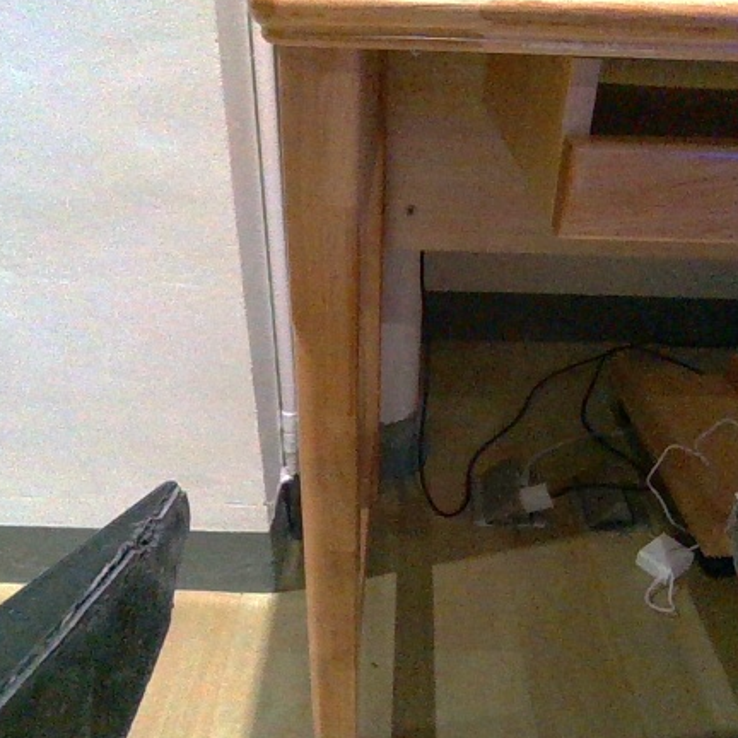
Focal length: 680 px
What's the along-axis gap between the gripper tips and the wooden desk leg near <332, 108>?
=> About 25.7 centimetres along the axis.
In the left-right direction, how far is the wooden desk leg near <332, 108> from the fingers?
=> Approximately 3.9 centimetres to the left.
